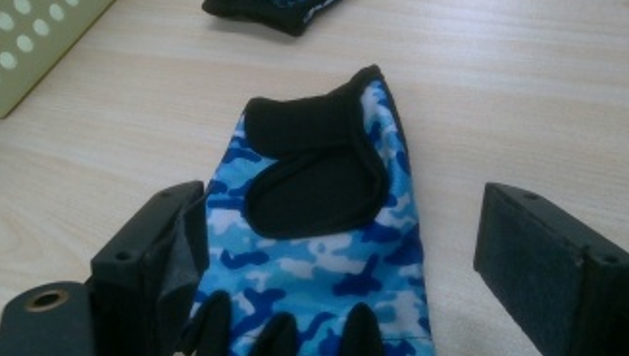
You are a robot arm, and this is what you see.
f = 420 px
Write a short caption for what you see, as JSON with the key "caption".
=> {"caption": "A blue camouflage glove with black trim lying on a light wooden surface"}
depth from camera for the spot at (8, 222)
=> 7.7 in
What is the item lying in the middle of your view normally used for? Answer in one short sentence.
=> It is worn on a hand to cover and protect it.
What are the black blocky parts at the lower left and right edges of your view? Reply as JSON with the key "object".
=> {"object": "gripper fingers"}
